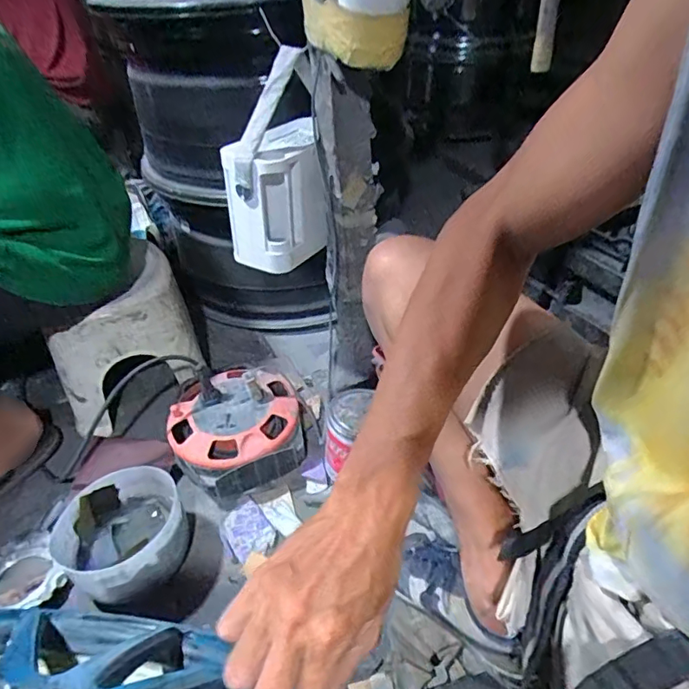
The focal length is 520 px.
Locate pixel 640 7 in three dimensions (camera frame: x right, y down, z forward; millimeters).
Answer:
(147, -168, 261)

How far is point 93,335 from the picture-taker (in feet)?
2.596

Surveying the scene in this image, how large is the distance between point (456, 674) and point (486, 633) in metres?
0.072

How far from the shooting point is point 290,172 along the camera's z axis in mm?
649

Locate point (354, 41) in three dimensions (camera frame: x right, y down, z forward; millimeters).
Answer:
(10, -306, 528)

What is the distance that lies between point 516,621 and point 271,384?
51.0 centimetres

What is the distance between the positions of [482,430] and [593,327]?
1.131ft

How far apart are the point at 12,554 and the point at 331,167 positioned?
2.242 feet

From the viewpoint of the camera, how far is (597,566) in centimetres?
33.2

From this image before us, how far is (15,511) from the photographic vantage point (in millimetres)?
797

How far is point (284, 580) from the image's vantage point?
31.7cm

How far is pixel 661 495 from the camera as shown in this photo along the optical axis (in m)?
0.311

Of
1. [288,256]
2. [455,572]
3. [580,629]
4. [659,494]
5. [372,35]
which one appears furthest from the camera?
[288,256]

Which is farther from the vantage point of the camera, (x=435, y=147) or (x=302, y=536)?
(x=435, y=147)

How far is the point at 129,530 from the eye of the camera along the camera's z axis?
71.7 centimetres

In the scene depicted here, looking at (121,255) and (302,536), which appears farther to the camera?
(121,255)

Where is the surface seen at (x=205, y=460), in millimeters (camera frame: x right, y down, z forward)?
(-201, 167, 755)

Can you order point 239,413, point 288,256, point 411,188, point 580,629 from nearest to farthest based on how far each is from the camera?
point 580,629, point 288,256, point 239,413, point 411,188

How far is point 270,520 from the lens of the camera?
2.471 ft

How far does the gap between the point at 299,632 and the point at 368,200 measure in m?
0.552

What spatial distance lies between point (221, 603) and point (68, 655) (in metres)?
0.191

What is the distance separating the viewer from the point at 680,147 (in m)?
0.252

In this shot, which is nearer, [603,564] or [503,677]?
[603,564]
